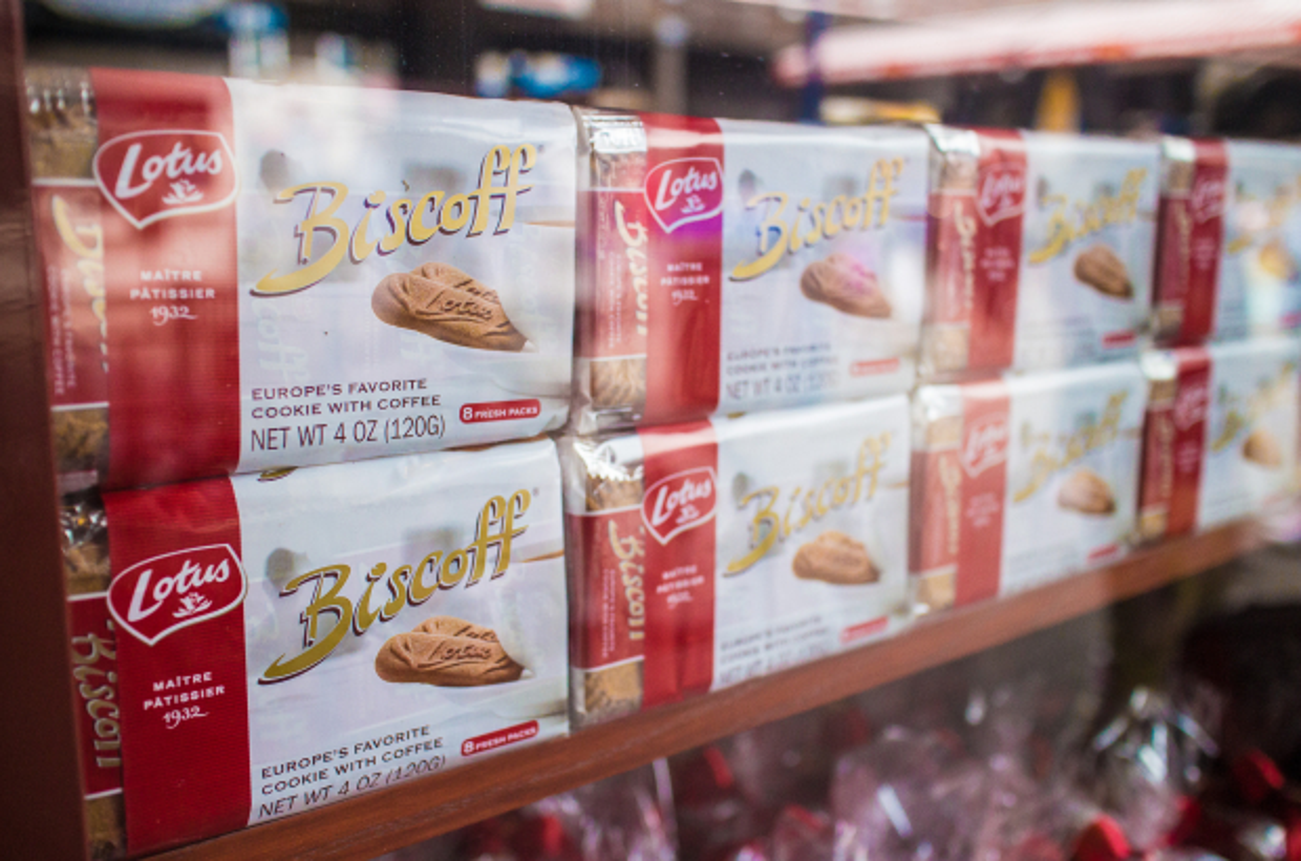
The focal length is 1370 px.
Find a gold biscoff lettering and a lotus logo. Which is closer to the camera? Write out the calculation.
Gold biscoff lettering: at (397, 219), depth ≈ 33.9 cm
Lotus logo: at (166, 175), depth ≈ 30.7 cm
Depths: 30.7 < 33.9
Closer to the camera: lotus logo
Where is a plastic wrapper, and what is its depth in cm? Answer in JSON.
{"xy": [299, 271], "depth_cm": 32.7}
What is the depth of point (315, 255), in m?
0.33
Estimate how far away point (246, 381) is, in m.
0.32
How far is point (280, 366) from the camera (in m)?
0.33
